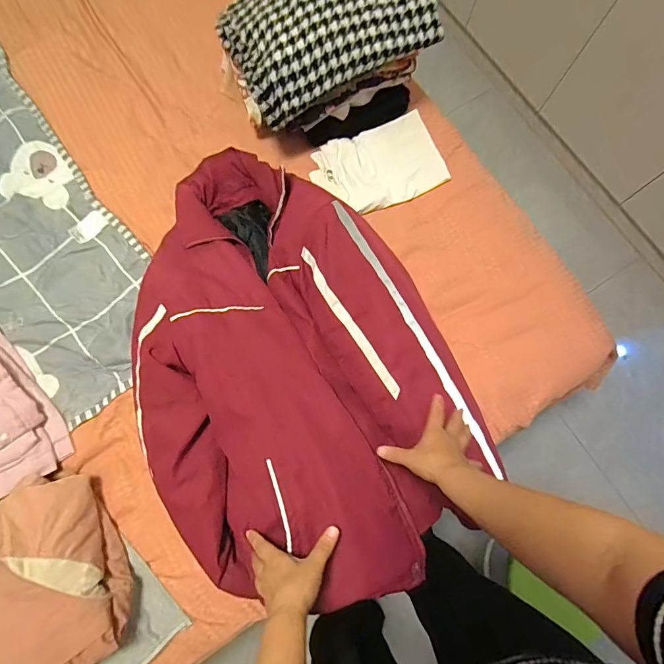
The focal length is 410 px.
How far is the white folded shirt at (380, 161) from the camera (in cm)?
85.7
